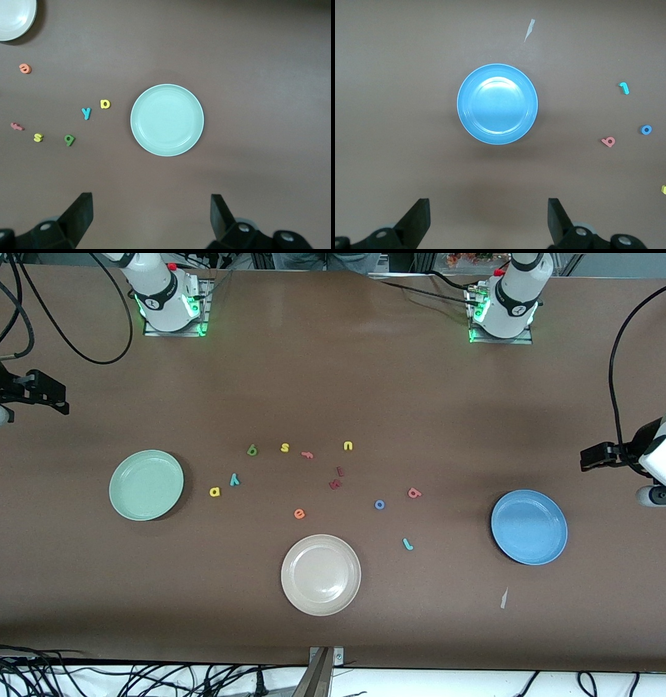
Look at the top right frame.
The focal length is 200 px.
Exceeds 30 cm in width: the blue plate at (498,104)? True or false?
False.
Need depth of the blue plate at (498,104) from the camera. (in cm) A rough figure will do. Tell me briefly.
The z-distance from the camera to the blue plate at (498,104) is 51 cm.
